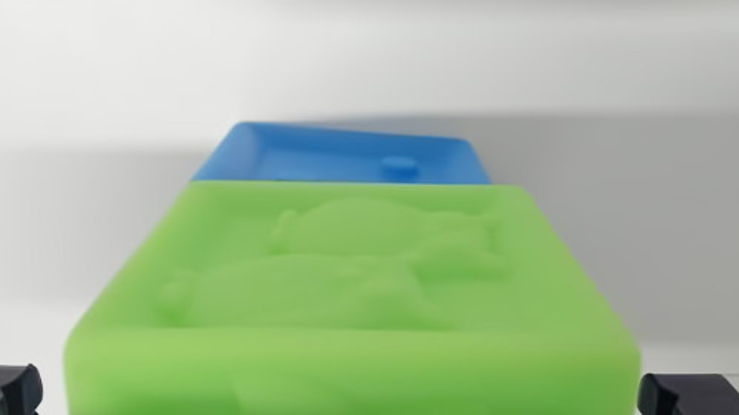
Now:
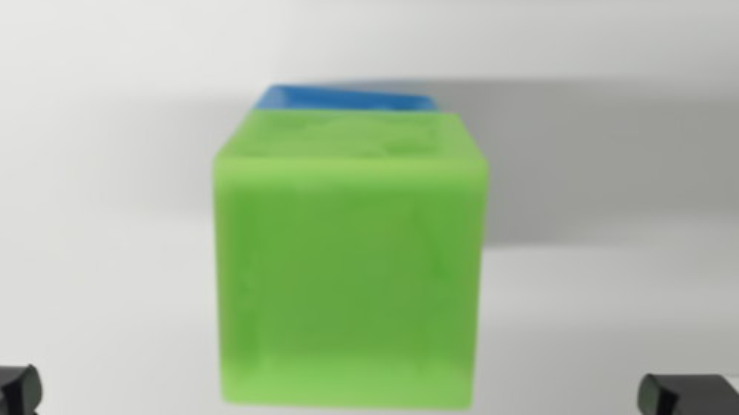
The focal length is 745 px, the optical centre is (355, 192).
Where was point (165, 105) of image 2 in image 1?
[85, 156]
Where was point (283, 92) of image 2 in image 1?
[254, 135]
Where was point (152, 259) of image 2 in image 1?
hidden
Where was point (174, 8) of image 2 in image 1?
[92, 17]
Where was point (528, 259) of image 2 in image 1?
hidden
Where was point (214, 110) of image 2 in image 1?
[155, 161]
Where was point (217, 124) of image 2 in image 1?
[160, 182]
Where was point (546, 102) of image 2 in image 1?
[630, 144]
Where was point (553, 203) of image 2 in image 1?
[638, 283]
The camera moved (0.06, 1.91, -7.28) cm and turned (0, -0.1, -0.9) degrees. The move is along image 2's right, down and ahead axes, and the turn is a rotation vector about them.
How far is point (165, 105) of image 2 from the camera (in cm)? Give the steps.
Match in image 1: (85, 156)
Lens distortion: small
With the camera's turn undone = (85, 156) rotated by (0, 0.1, 0.9) degrees = (87, 152)
Parallax in x = 87 - 165 = -78 px
Pixels from centre = 87 - 355 = -268 px
Depth = (focal length × move right - pixels from centre × move ahead) / parallax = (745 × 0.06 - (-268) × (-7.28)) / (-78) = (44.7 - 1951.04) / (-78) = -1906.34 / (-78) = 24.4 cm
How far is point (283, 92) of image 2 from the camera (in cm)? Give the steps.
Match in image 1: (254, 135)
Lens distortion: small
With the camera's turn undone = (254, 135) rotated by (0, 0.1, 0.9) degrees = (256, 133)
Parallax in y = 133 - 92 = 41 px
Pixels from centre = 133 - 192 = -59 px
Depth = (focal length × move down - pixels from centre × move ahead) / parallax = (745 × 1.91 - (-59) × (-7.28)) / 41 = (1422.95 - 429.52) / 41 = 993.43 / 41 = 24.2 cm
